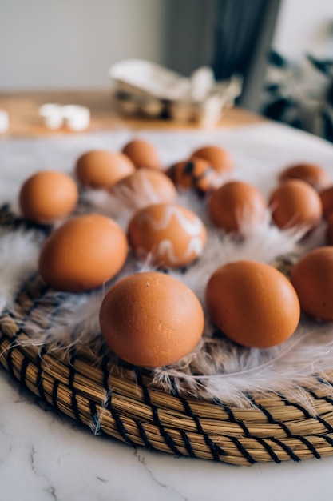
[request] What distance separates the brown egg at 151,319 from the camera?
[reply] 0.301m
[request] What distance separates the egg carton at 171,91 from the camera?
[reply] 0.777m
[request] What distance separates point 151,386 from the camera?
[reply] 0.301m
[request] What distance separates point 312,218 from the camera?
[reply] 0.420m
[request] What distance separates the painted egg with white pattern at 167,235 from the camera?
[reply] 0.376m
